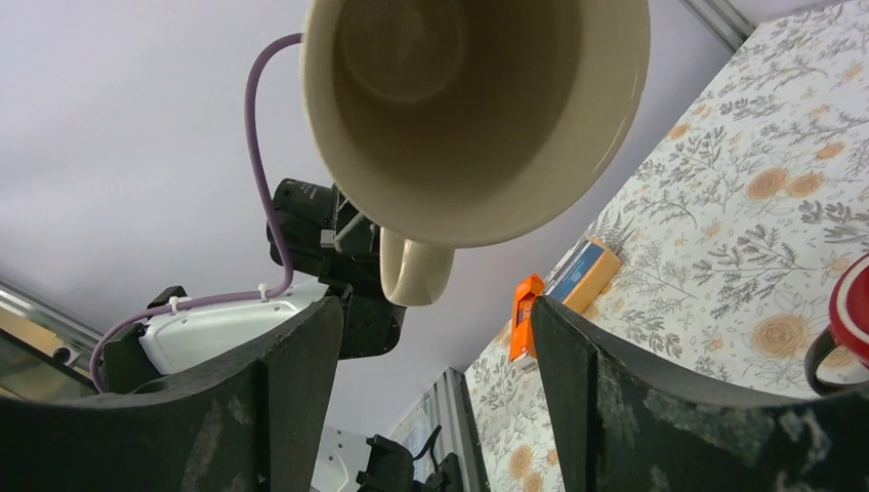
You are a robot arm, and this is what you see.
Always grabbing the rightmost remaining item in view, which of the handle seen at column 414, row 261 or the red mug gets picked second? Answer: the handle
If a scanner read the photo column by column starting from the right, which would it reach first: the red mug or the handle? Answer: the red mug
